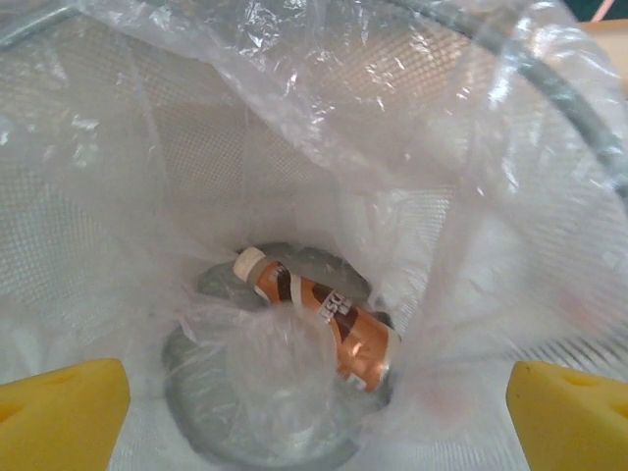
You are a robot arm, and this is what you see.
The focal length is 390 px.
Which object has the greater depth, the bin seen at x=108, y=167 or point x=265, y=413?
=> point x=265, y=413
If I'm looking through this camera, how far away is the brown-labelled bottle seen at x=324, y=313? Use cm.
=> 32.1
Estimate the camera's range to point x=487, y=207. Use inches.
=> 6.3
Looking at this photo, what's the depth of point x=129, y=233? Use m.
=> 0.223
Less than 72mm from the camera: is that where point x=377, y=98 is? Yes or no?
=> No.
